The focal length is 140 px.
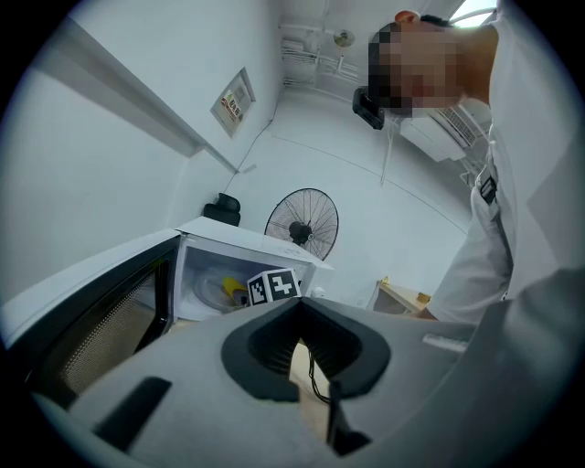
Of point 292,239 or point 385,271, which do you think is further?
point 385,271

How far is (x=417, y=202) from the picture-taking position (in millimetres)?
1674

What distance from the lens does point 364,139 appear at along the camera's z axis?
5.311ft

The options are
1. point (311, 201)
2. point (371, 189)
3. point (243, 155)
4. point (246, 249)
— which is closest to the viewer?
point (246, 249)

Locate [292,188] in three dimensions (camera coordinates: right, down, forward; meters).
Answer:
(-0.037, -0.533, 1.663)

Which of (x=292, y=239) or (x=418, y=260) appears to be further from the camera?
(x=418, y=260)

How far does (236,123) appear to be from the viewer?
1.104 m

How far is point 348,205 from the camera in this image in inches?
66.02

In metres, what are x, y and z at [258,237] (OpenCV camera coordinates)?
(-0.137, 0.020, 0.501)

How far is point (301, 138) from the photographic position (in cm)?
162.8

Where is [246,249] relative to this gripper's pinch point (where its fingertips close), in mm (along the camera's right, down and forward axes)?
(-121, -11, 199)

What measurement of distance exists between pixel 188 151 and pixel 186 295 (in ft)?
3.773

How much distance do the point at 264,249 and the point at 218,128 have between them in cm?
120.5

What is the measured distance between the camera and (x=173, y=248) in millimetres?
207

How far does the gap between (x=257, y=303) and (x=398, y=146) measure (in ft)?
8.507

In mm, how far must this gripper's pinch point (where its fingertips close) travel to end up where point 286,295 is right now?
143

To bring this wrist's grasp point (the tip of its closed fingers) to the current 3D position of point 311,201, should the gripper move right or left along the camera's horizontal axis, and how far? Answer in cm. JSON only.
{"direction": "right", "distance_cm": 13.2}

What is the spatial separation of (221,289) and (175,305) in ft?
0.596

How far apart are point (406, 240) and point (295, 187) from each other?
5.775 feet

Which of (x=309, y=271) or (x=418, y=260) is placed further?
(x=418, y=260)

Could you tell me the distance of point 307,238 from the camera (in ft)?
4.003

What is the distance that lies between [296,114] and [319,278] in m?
2.156

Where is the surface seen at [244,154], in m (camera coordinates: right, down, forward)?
(-0.609, -0.940, 1.484)

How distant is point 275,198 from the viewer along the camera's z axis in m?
1.669

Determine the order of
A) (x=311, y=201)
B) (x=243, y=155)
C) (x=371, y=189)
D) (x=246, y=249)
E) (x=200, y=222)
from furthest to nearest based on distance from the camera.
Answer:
1. (x=371, y=189)
2. (x=243, y=155)
3. (x=311, y=201)
4. (x=200, y=222)
5. (x=246, y=249)

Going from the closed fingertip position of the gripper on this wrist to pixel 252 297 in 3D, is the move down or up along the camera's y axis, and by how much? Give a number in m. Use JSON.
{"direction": "down", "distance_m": 0.077}

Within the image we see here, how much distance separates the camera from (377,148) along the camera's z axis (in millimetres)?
1628
